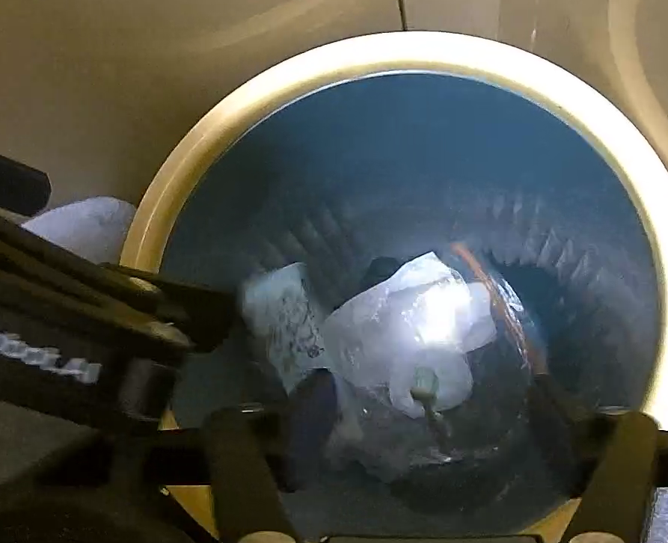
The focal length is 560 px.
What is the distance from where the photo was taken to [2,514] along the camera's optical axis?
6.1 centimetres

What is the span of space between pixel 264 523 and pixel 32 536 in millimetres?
31

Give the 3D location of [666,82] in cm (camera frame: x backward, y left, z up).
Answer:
(-22.7, -15.9, 9.3)

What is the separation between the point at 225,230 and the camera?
34.0 cm

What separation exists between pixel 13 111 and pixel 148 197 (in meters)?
0.095

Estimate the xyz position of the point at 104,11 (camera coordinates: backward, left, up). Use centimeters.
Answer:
(-24.7, 12.2, 12.7)

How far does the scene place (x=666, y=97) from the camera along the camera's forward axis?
9.11 inches

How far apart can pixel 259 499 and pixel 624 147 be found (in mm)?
253

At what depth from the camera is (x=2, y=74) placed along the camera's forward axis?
0.783 feet

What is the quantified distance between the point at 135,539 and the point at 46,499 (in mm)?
17

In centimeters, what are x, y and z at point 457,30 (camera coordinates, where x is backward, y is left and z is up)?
(-41.4, -9.4, 19.5)

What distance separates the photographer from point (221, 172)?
31.1cm

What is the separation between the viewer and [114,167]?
0.353 metres

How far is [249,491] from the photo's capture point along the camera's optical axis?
2.79 inches

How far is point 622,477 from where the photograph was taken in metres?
0.066

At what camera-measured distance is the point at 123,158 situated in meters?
0.350
